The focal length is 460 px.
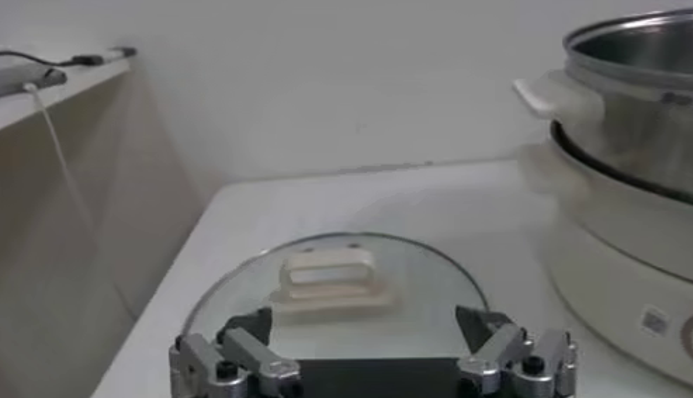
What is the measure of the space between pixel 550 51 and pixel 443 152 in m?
0.201

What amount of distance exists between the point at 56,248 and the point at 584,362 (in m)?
0.833

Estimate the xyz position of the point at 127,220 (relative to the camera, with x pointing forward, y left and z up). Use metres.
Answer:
(0.784, 0.376, -0.036)

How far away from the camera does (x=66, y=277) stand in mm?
835

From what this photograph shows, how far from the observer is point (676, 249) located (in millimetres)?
294

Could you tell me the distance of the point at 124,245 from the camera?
0.806 metres

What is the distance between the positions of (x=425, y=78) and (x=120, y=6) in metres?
0.439

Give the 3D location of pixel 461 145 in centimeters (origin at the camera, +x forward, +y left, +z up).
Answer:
(70.5, -17.5, 8.1)

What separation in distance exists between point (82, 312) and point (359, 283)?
70.7 centimetres

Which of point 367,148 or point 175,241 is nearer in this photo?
point 367,148

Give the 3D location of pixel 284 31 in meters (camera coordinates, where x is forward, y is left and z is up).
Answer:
(0.645, 0.086, 0.233)

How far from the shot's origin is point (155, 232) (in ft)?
2.602

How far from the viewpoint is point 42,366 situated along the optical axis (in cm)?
94.1

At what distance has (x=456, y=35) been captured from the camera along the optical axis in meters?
0.637

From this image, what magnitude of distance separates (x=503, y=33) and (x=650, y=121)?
1.300ft

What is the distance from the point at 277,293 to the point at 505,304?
0.694 ft

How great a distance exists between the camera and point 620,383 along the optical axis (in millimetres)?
337

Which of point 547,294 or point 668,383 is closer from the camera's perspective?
point 668,383

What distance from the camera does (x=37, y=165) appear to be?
2.420 ft

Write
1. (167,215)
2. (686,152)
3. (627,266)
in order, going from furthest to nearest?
(167,215)
(627,266)
(686,152)

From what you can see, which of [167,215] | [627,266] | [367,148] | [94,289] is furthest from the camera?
[94,289]

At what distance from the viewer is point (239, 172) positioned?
739mm

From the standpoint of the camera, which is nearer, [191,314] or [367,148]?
[191,314]
